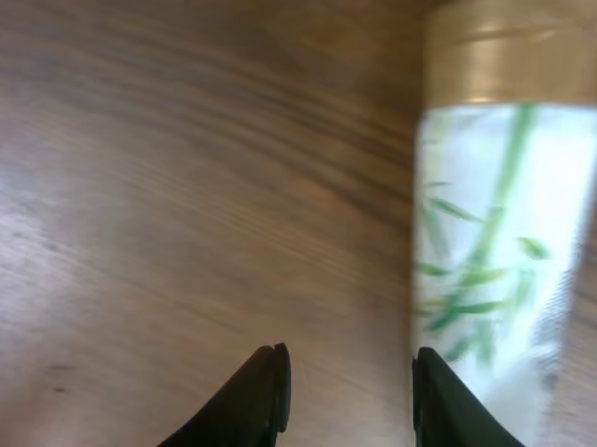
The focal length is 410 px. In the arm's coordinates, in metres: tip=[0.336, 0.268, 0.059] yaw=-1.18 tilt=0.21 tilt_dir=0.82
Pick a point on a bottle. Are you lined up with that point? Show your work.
Bottle: at (515, 135)
Where the gripper would land: (355, 272)
Offset right in the picture ≈ 0.041 m
Offset up in the picture ≈ 0.053 m
Picture right, in the arm's axes = (cos(yaw), sin(yaw)) = (cos(-1.18), sin(-1.18)) = (0.381, -0.925)
Picture up, in the arm's axes = (-sin(yaw), cos(yaw)) = (0.925, 0.381)
Move = offset right * picture right + offset up * picture up = 0.041 * (0.381, -0.925) + 0.053 * (0.925, 0.381) = (0.065, -0.018) m
New position = tip + move = (0.336, 0.268) + (0.065, -0.018) = (0.401, 0.250) m
Distance to move = sqrt(0.065^2 + (-0.018)^2) = 0.067 m
Lined up (within 0.02 m)? 0.067 >= 0.02, so no
